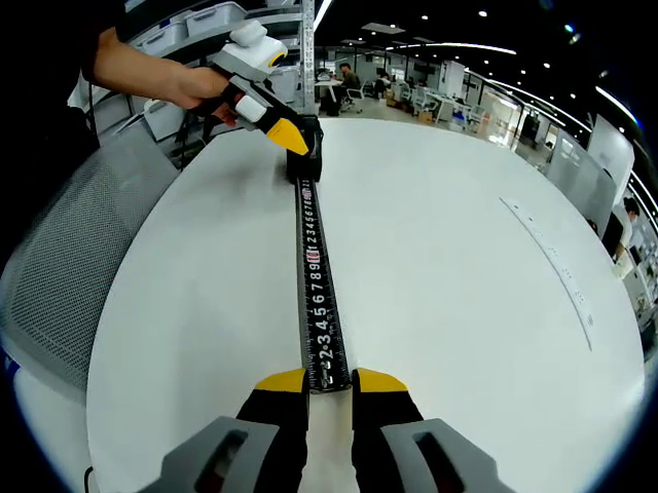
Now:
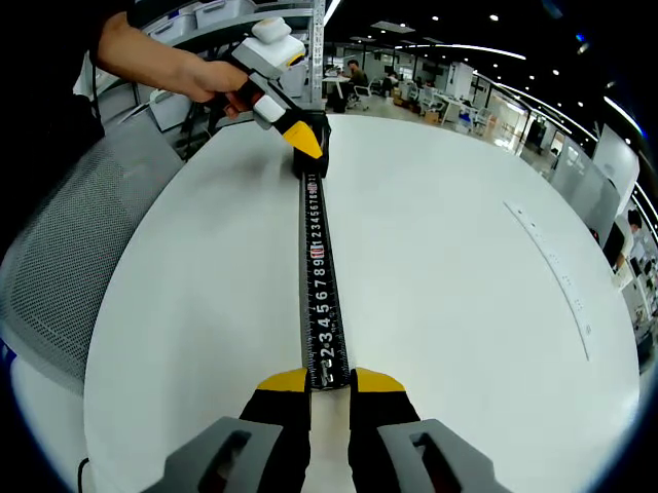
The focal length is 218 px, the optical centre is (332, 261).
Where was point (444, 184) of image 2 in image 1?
[439, 182]
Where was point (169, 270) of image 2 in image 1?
[167, 278]
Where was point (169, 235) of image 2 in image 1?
[166, 243]
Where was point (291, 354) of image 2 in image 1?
[291, 356]
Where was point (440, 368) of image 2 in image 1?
[441, 366]
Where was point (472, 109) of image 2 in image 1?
[465, 107]
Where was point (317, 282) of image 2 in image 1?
[313, 286]
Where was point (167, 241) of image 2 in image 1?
[164, 249]
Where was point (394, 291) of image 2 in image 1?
[392, 291]
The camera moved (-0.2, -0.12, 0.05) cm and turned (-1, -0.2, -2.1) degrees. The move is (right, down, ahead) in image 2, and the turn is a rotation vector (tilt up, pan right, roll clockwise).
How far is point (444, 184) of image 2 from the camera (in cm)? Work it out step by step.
In image 1: (439, 182)
Lens distortion: too large to triangulate
Depth ~ 27.0 cm
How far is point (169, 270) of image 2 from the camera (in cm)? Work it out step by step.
In image 1: (167, 278)
Lens distortion: too large to triangulate
Depth ~ 16.6 cm
